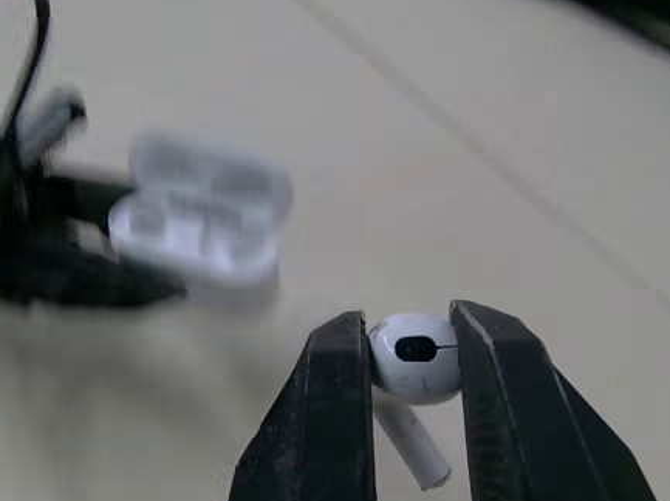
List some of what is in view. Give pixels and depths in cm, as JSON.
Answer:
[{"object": "open case", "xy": [205, 220], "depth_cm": 19.0}, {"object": "white earbud", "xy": [415, 357], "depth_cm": 9.4}]

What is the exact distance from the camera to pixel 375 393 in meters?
0.098

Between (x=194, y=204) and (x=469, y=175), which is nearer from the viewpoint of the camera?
(x=194, y=204)

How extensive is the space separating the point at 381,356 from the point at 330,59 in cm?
37.7

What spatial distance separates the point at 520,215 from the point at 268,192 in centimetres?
17.9

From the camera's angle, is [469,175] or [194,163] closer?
[194,163]

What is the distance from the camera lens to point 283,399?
7.5 cm

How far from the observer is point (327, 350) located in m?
0.080

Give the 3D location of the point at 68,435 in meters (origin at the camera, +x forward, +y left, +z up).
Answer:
(0.231, 0.101, -0.070)

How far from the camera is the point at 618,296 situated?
0.909ft

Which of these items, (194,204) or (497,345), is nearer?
(497,345)

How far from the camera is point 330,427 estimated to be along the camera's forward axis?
6.7cm

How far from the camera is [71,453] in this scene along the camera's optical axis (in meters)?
0.226

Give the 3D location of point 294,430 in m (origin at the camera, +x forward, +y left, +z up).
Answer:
(0.069, 0.005, -0.021)

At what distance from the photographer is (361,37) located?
1.512 ft

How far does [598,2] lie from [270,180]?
0.433 meters

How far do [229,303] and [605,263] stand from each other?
194 mm

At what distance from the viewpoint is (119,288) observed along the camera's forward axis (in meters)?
0.194
